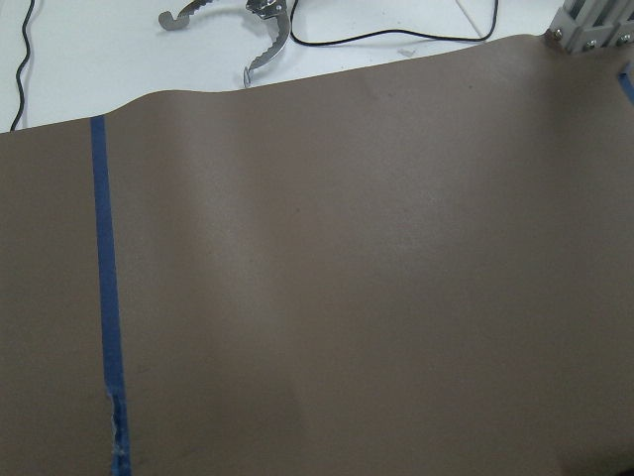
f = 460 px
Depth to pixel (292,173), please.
31.5 centimetres
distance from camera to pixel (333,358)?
25.4 centimetres
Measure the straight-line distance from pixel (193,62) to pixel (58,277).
32.7 centimetres
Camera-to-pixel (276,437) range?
23.4 centimetres
